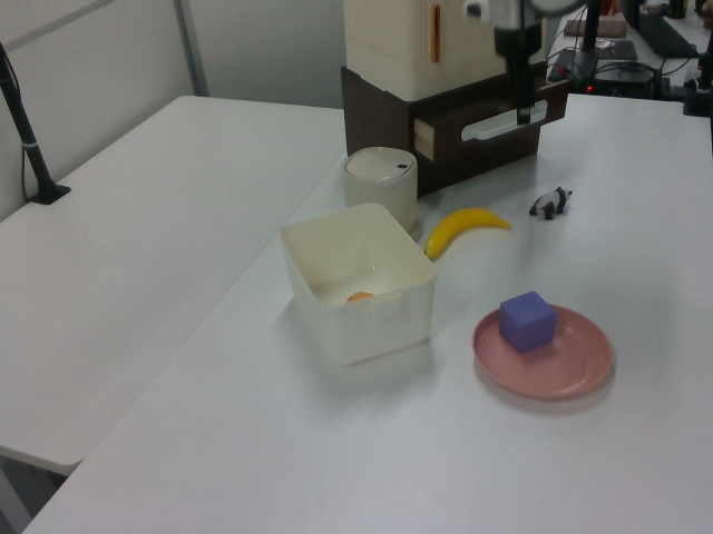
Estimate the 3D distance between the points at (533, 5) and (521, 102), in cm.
20.0
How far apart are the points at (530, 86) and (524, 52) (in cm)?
5.3
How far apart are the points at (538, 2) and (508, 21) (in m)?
0.13
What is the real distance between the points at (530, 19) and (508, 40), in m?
0.05
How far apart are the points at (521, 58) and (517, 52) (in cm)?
1.2
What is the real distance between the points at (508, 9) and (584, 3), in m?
0.15
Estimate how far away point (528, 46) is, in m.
1.07
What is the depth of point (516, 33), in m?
1.06
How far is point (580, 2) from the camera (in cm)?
89.8
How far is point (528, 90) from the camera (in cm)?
108.3
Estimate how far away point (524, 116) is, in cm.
113.2
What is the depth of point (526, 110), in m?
1.12
